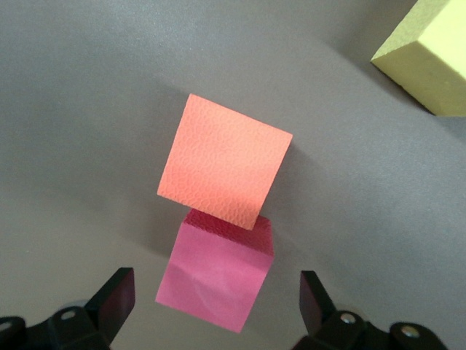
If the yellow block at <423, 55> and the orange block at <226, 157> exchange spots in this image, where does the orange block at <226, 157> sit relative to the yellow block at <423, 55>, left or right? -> Right.
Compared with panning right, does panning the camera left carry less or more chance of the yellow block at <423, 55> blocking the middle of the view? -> Less.
